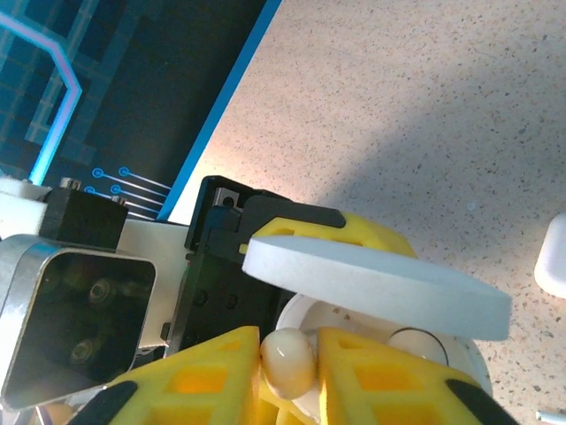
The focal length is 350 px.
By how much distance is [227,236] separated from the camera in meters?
0.130

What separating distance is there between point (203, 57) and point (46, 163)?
12.61 inches

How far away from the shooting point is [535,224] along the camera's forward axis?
256mm

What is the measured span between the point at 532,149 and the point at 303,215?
0.820 feet

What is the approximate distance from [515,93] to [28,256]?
13.79 inches

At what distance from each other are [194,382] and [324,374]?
0.029 meters

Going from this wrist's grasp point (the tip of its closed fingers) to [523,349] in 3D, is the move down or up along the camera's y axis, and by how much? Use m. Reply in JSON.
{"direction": "down", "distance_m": 0.059}

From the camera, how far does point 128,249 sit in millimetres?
132

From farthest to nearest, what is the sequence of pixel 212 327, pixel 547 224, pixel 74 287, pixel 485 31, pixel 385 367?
pixel 485 31 > pixel 547 224 > pixel 212 327 > pixel 74 287 > pixel 385 367

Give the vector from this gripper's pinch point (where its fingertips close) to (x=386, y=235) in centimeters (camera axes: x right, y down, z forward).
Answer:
(3.0, -2.9, 1.2)

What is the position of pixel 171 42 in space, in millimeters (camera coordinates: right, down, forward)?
(-192, -295, 582)

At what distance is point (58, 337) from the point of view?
3.61 inches

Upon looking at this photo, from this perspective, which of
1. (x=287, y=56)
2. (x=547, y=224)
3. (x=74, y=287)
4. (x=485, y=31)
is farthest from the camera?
(x=287, y=56)

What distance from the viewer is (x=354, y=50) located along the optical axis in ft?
1.432

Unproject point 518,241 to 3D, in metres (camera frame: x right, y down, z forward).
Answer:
(0.178, 0.019, 0.260)

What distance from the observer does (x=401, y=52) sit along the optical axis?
1.260 ft

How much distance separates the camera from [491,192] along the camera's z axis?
0.282 metres

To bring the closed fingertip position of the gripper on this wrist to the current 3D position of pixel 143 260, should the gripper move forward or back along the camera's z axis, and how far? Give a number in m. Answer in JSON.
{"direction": "forward", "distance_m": 0.020}

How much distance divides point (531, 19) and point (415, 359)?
35.8 cm

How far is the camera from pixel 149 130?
62.4 cm

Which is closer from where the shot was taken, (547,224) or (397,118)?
(547,224)

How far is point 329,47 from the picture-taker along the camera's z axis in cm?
47.0

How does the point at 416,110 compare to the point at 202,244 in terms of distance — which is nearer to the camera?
the point at 202,244

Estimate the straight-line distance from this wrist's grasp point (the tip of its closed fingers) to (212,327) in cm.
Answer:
6.0

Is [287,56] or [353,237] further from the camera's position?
[287,56]

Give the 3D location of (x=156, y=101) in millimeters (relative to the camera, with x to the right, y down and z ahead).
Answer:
(-226, -203, 611)

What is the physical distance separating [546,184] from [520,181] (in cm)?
1.7
